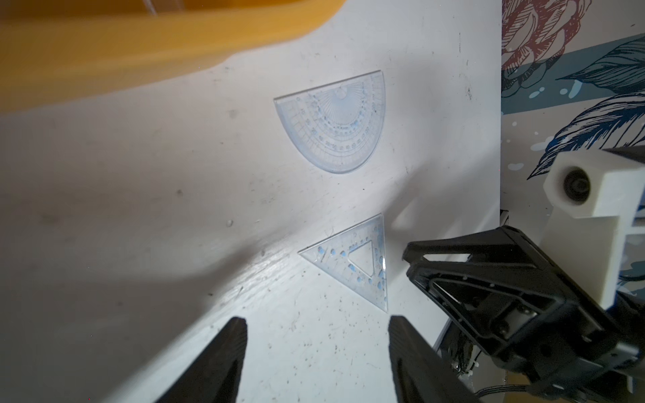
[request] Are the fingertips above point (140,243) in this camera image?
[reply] No.
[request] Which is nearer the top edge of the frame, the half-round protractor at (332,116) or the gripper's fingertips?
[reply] The half-round protractor at (332,116) is closer to the top edge than the gripper's fingertips.
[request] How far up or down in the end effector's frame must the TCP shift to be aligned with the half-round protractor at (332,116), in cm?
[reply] You'd move 6.5 centimetres up.
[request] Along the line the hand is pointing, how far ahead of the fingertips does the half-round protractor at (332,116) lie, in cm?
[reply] 9.3 centimetres more.
